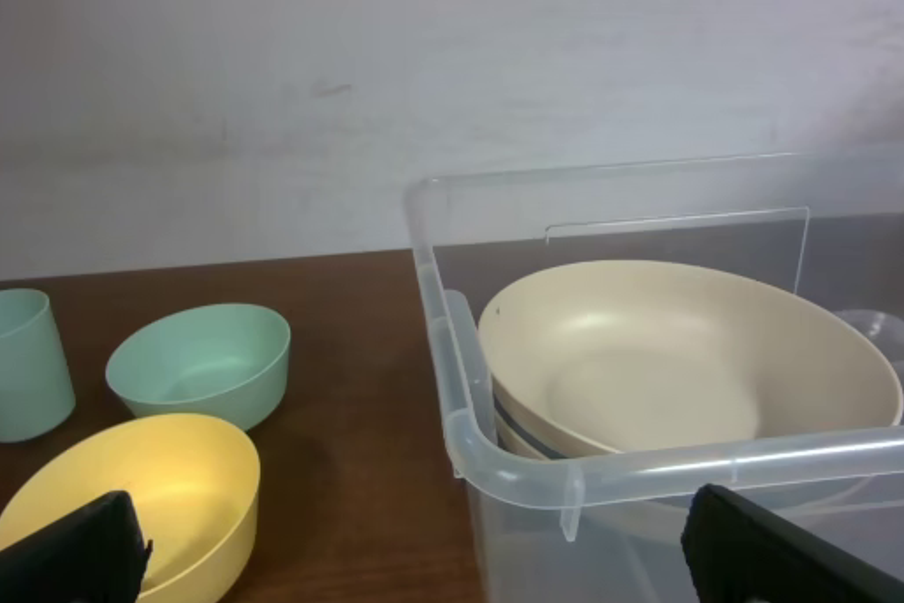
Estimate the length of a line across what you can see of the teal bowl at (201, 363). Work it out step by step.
Real size ≈ 11.5 cm
Opposite edges: (117, 350), (286, 372)
Size in pixels = √((286 - 117)² + (372 - 350)²) = 170 px
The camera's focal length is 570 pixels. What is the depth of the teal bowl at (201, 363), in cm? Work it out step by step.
Depth = focal length × real size / size in pixels = 570 × 11.5 / 170 = 38.6 cm
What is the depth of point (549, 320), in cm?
37.6
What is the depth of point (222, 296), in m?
0.55
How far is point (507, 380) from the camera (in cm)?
33.3
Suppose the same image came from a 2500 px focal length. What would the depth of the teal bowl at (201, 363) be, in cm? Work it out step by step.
Depth = focal length × real size / size in pixels = 2500 × 11.5 / 170 = 169.1 cm
